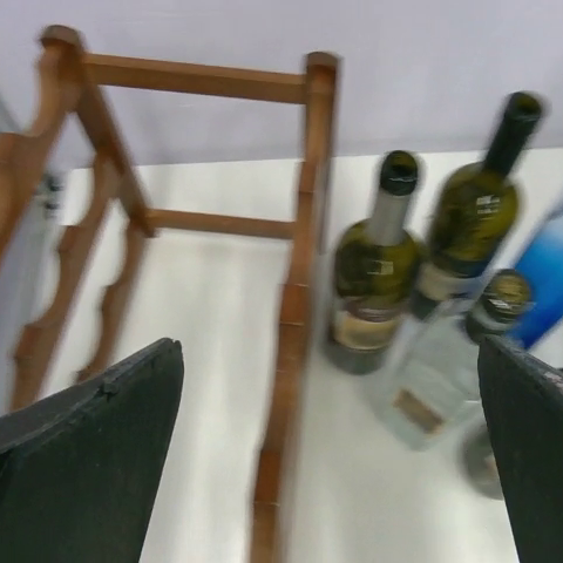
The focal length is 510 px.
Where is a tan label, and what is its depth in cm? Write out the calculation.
Location: (408, 404)
Opposite edges: (398, 394), (438, 429)
Apparent size = sqrt((438 - 398)^2 + (429 - 394)^2) = 53 px
Real size: about 4.4 cm
Depth = focal length * real size / apparent size = 510 * 4.4 / 53 = 42.3 cm
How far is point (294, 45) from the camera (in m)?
0.561
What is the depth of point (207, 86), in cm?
39.9
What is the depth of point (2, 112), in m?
0.573
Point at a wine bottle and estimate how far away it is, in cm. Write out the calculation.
Location: (477, 210)
Opposite edges: (439, 194), (515, 218)
Apparent size = sqrt((515 - 439)^2 + (218 - 194)^2) = 80 px
Real size: about 6.5 cm
Depth = focal length * real size / apparent size = 510 * 6.5 / 80 = 41.4 cm
